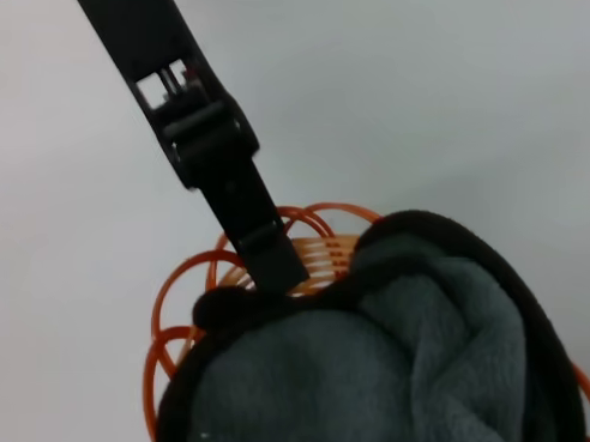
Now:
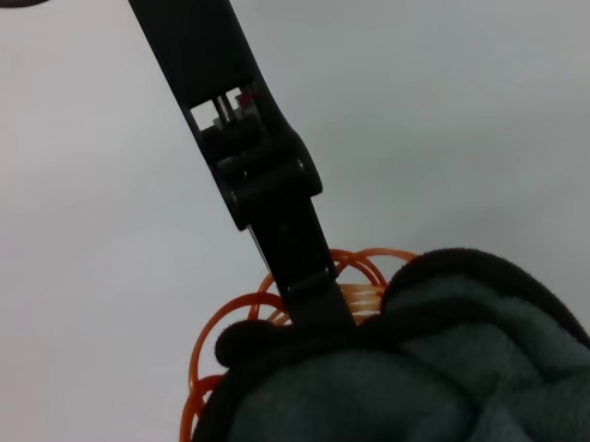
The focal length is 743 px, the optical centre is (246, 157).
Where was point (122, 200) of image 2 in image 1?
[93, 184]
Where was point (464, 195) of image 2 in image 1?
[413, 155]
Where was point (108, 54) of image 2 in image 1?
[68, 46]
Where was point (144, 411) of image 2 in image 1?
[127, 379]
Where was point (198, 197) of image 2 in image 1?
[164, 175]
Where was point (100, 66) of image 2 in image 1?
[61, 58]
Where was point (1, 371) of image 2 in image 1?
out of view
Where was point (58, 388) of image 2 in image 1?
[44, 365]
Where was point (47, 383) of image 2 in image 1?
[33, 362]
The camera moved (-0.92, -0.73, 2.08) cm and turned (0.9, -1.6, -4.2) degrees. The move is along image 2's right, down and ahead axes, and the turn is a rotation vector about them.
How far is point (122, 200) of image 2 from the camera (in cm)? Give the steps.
In image 1: (93, 184)
Lens distortion: small
Without the rotation = (93, 184) rotated by (-0.9, 1.6, 4.2) degrees = (112, 185)
Disparity in y = 185 − 200 = -15 px
Pixels from centre = 185 − 157 = 28 px
Depth = (focal length × move down − pixels from centre × move ahead) / disparity = (743 × (-0.73) − 28 × 2.08) / (-15) = (-542.39 − 58.24) / (-15) = -600.63 / (-15) = 40.0 cm
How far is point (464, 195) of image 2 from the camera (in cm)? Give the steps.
In image 1: (413, 155)
Lens distortion: small
Without the rotation = (413, 155) rotated by (-0.9, 1.6, 4.2) degrees = (434, 180)
Disparity in x = 434 − 464 = -30 px
Pixels from centre = 434 − 246 = 188 px
Depth = (focal length × move right − pixels from centre × move ahead) / disparity = (743 × (-0.92) − 188 × 2.08) / (-30) = (-683.56 − 391.04) / (-30) = -1074.6 / (-30) = 35.8 cm
